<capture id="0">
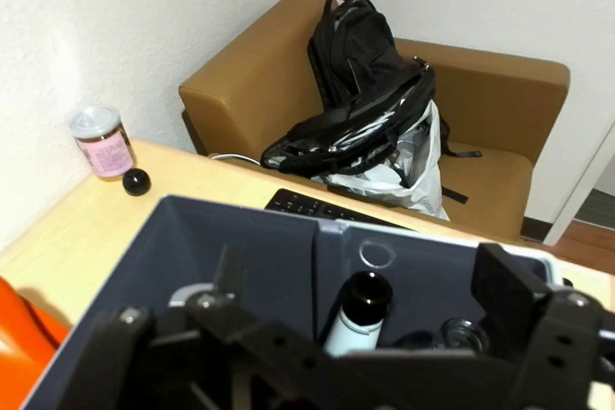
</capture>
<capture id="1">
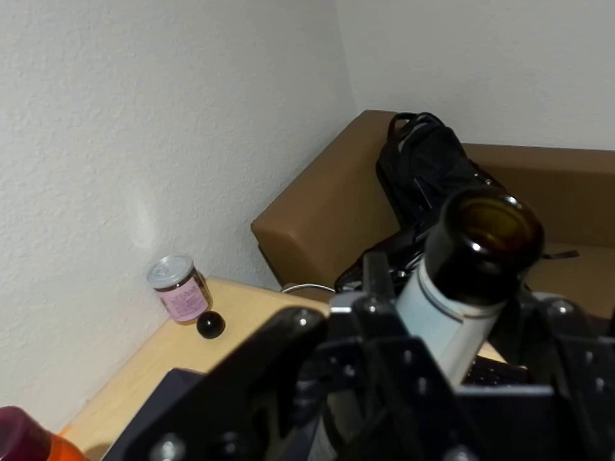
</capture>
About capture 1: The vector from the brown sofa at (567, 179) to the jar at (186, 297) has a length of 96.4 cm.
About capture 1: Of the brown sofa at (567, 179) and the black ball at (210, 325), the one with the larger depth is the brown sofa.
